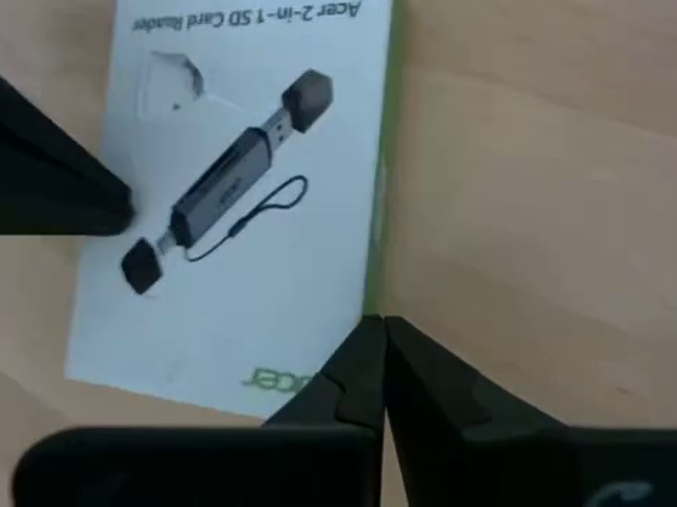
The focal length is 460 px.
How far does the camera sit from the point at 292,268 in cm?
11.4

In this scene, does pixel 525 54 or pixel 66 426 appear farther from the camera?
pixel 66 426

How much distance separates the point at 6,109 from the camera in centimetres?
10.6

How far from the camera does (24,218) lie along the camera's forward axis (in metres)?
0.111

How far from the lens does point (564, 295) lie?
0.108 metres

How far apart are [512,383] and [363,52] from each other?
3.48 inches

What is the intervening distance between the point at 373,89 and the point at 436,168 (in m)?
0.026

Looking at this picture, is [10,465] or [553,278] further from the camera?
[10,465]

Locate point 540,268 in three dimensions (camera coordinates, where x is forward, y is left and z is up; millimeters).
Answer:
(110, -49, -4)

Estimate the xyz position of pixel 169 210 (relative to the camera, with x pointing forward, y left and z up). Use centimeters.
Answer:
(12.4, 4.6, 1.2)

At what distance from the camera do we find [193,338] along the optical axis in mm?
120

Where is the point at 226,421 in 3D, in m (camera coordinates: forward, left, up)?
(0.129, 0.032, -0.048)

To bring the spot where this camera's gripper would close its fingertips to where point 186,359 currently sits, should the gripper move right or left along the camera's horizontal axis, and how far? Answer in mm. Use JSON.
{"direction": "left", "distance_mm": 50}

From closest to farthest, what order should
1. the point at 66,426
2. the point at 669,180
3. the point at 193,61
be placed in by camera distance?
the point at 669,180 < the point at 193,61 < the point at 66,426

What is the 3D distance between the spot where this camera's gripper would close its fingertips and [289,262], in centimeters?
2.8

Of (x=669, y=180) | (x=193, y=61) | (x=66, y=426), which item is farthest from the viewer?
(x=66, y=426)

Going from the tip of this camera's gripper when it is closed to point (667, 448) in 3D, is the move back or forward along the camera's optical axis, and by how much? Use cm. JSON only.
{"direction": "back", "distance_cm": 7.4}

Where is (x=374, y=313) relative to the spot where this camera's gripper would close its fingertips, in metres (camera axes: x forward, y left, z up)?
(0.008, 0.001, 0.004)

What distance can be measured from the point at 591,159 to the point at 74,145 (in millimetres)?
129

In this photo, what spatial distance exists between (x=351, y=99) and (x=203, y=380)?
0.266 ft

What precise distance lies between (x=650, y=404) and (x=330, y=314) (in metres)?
0.075

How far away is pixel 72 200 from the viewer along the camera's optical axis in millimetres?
113

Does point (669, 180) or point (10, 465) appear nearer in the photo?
point (669, 180)

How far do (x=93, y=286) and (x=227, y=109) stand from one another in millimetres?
64

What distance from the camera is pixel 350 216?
112 mm

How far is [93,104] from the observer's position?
154mm

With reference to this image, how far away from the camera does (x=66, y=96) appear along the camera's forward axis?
0.519 ft
